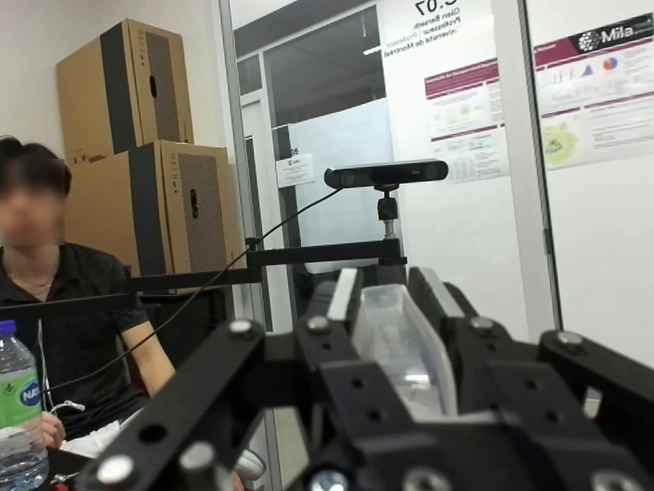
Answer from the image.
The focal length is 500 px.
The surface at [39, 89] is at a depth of 3.018 meters.
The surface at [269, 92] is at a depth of 3.746 meters.
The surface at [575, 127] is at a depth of 2.714 meters.
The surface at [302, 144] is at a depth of 3.671 meters.
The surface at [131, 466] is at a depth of 0.079 meters.
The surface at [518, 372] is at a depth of 0.103 meters.
